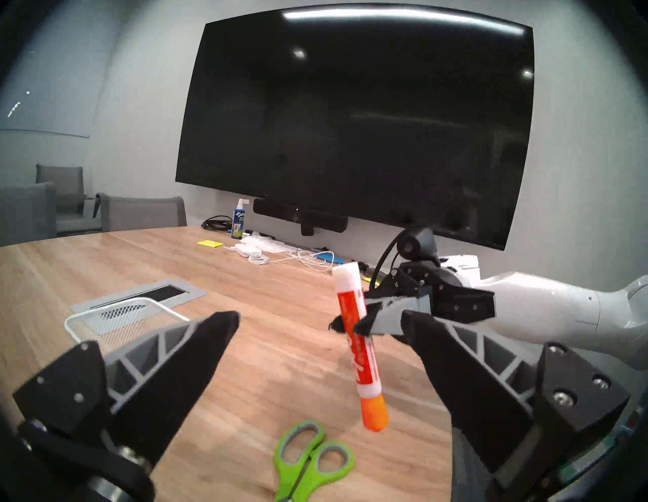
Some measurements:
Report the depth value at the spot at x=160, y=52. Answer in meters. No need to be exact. Roughly 1.42 m.
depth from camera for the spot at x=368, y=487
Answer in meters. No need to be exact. Roughly 0.20 m.
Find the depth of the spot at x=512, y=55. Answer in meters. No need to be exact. Roughly 0.76 m.
